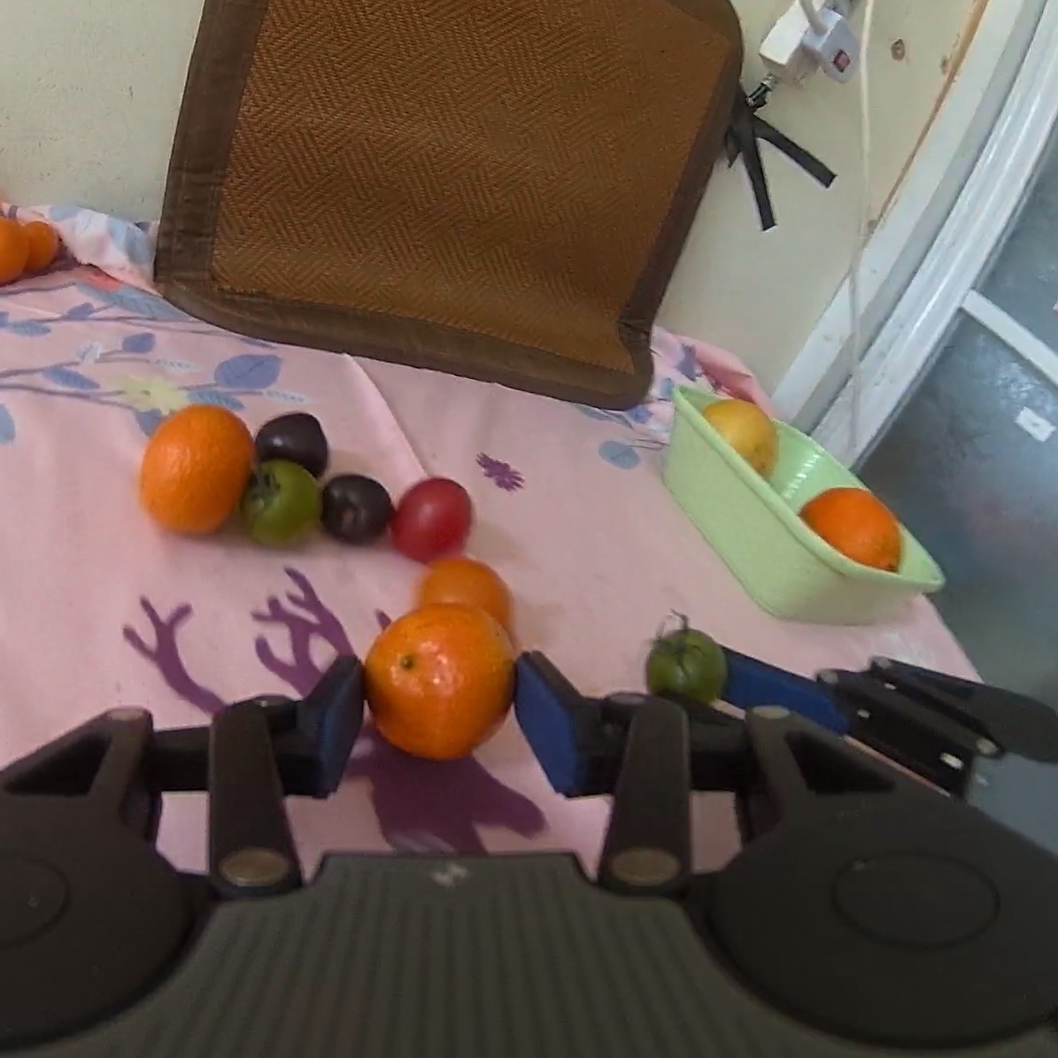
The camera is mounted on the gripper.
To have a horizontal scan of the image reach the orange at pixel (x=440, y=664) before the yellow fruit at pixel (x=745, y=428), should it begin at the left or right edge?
Left.
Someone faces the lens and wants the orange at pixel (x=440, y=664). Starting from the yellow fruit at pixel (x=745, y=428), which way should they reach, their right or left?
Right.
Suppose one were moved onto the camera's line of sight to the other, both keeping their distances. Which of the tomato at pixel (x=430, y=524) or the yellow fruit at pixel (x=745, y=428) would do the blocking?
The tomato.
